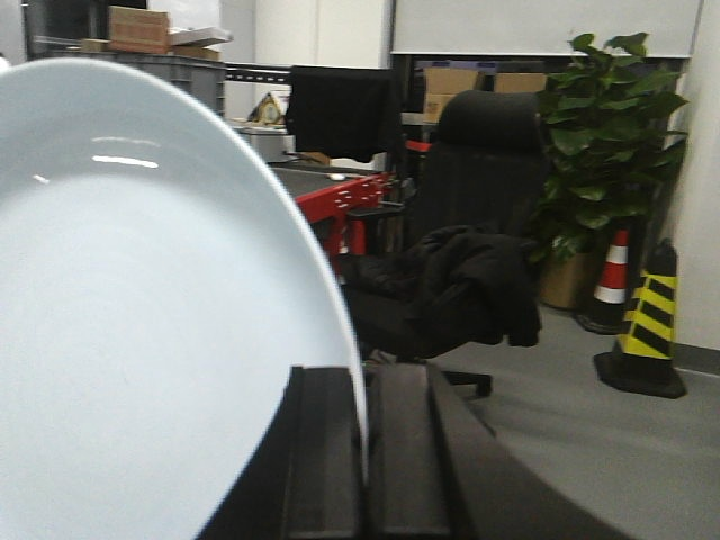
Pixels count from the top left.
Question: Find a large white plate. Give the pixel, then the depth in feet. Not visible? Then just say "n/a".
Answer: (x=145, y=326), 0.5 feet

